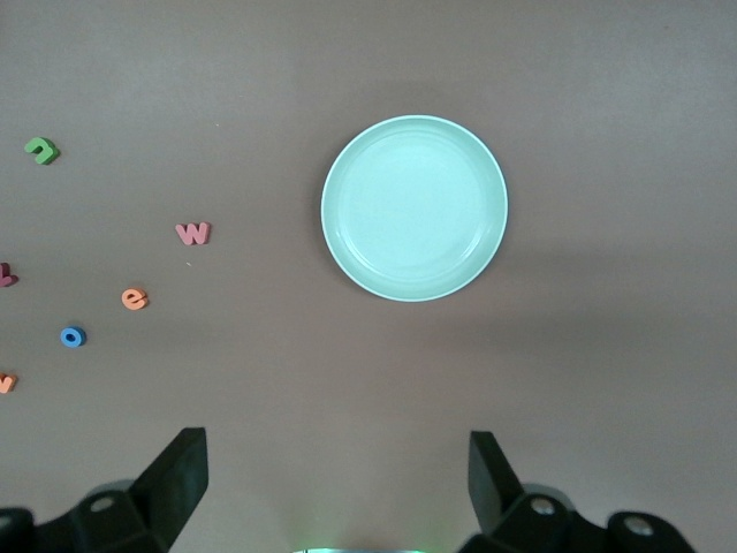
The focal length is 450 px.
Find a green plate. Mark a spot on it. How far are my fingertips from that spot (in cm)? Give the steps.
Where the fingertips would meet: at (342, 440), depth ≈ 16.4 cm
Green plate: at (413, 207), depth ≈ 49.3 cm
Forward = object depth − fingertip depth = 49.3 − 16.4 = 32.9 cm
Right of the fingertips ≈ 5.8 cm
Down from the fingertips ≈ -13.7 cm
Straight-line distance = √(forward² + right² + down²) = √(32.9² + 5.8² + (-13.7)²) = 36.1 cm
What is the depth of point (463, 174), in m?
0.481
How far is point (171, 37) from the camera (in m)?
0.451
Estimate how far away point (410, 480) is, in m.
0.598
